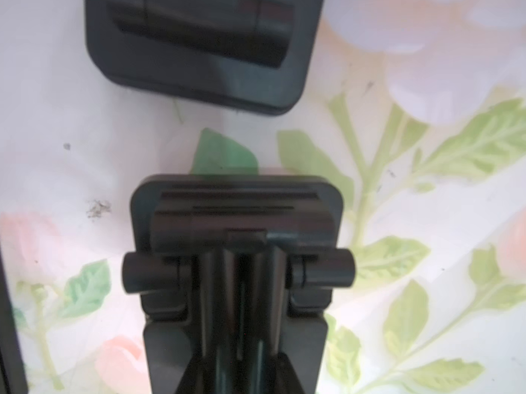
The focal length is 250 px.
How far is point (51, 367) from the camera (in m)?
0.13
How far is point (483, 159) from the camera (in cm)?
11.2
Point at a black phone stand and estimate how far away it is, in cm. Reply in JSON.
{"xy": [235, 268], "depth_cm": 7.3}
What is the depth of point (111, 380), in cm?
13.9
